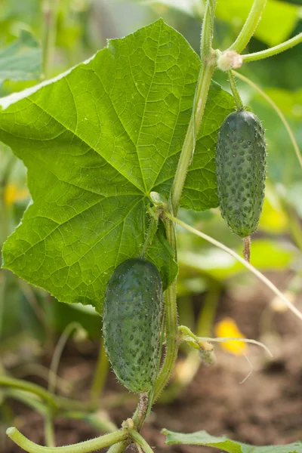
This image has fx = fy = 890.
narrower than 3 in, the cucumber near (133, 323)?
yes
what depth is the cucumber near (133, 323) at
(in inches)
22.6
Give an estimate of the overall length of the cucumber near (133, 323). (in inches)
3.5
